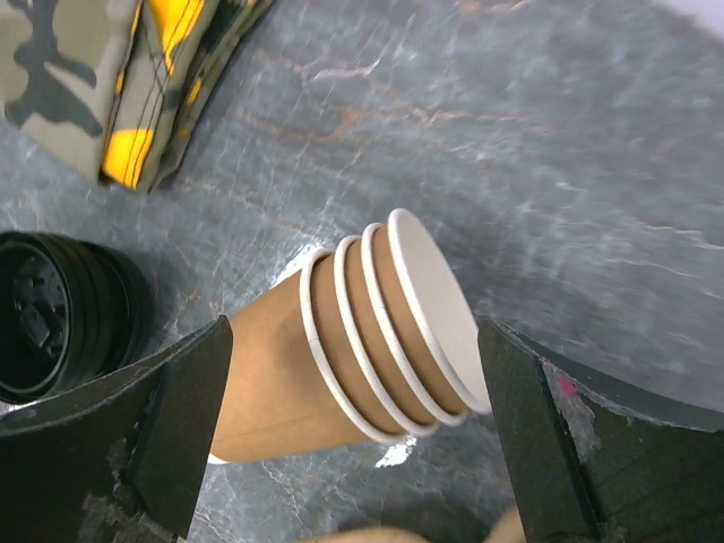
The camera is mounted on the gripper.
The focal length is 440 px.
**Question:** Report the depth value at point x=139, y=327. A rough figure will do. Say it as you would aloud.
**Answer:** Ten inches.

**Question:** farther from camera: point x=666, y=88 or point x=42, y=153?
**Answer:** Point x=42, y=153.

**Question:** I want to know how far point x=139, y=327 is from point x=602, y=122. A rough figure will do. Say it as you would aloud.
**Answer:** Eleven inches.

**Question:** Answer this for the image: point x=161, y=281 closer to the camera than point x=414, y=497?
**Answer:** No.

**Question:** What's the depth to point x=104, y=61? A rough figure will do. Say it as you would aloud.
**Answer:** Ten inches.

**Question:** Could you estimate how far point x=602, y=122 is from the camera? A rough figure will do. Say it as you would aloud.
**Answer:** Nine inches.

